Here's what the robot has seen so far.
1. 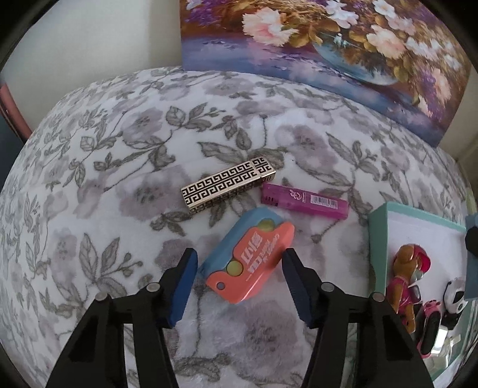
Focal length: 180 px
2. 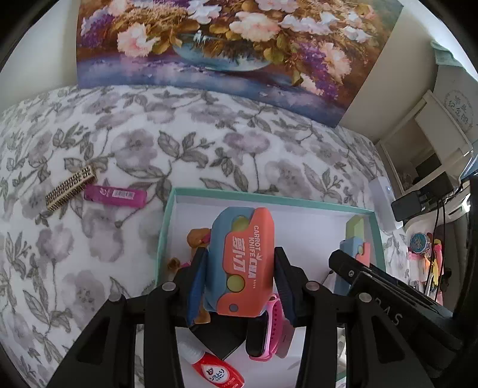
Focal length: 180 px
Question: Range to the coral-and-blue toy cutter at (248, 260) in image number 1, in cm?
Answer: 11.7 centimetres.

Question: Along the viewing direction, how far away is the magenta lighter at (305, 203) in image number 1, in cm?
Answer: 14.6 centimetres.

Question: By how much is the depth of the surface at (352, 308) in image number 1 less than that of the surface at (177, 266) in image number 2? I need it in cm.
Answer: 9.4 centimetres.

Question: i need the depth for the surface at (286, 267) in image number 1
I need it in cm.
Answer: 10.8 centimetres.

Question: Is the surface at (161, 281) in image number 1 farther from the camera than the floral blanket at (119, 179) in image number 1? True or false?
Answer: False.

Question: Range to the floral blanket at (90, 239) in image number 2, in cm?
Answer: 14.7 centimetres.

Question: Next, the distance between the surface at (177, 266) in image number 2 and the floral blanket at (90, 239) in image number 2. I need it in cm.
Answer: 10.5 centimetres.

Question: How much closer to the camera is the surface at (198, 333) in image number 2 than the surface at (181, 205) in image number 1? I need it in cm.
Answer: 3.7 centimetres.

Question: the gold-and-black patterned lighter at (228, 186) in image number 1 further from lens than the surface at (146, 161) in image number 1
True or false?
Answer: False.

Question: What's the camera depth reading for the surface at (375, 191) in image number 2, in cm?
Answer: 30.1 centimetres.

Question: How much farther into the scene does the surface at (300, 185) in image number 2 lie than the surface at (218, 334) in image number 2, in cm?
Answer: 13.1 centimetres.

